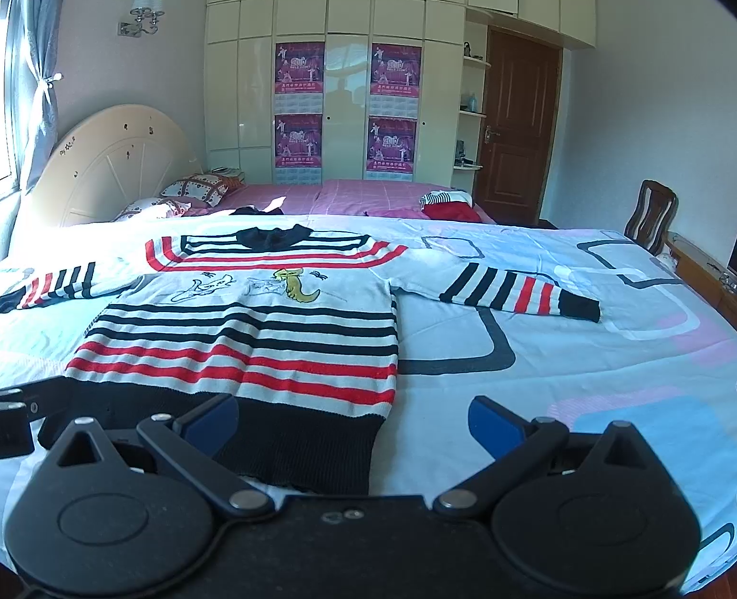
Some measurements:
Query: How far off is pixel [124, 82] from whoever took this picture (cm)? A rough figure will do. Spell it out.
Result: One hundred thirty-four centimetres.
Query: How far off is pixel [420, 95] from whoever took this picture (cm)? A rough figure will do. Spell it out.
Result: Two hundred fifty centimetres.
Query: How far off is pixel [480, 179] from whoever took this picture (cm)? A rough figure will do. Spell it out.
Result: Three hundred twenty-nine centimetres.
Query: How far off is pixel [197, 89] from whoever took this picture (cm)? A rough figure will do. Spell it out.
Result: Two hundred twenty-one centimetres.
Query: How far off is pixel [96, 416] from whoever took this picture (cm)? A rough figure will do. Spell it out.
Result: Twenty-seven centimetres.
